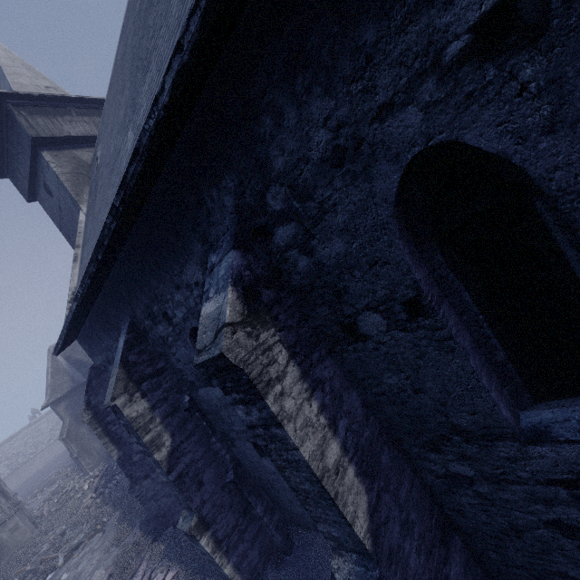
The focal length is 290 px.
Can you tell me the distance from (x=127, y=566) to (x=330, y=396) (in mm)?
10626

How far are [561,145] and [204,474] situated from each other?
7.26 m

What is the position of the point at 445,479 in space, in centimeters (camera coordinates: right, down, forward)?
(185, 225, 344)

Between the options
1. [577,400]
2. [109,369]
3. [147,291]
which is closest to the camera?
[577,400]

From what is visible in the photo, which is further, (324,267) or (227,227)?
(227,227)

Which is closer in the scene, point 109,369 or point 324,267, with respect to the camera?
point 324,267

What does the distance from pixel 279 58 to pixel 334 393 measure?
3305mm

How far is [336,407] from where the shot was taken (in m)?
3.31

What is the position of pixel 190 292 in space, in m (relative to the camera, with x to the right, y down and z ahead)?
(-1.57, 0.04, 4.58)

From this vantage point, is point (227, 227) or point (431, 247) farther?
point (227, 227)

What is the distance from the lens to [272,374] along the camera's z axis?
2.93 m

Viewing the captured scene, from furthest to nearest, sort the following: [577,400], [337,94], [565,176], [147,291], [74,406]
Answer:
1. [74,406]
2. [147,291]
3. [577,400]
4. [337,94]
5. [565,176]

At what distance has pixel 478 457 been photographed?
3.04 meters

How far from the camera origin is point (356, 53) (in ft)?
6.76

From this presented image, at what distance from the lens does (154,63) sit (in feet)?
12.5

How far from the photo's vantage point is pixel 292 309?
344 cm

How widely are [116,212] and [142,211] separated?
23.1 inches

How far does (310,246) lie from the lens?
118 inches

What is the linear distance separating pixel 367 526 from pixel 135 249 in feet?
16.4

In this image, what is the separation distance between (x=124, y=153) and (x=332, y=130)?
4153 millimetres

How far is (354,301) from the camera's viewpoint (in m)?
3.00

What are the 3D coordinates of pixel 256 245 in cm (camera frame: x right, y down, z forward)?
(-40, -52, 339)

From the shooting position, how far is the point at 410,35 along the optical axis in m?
1.87
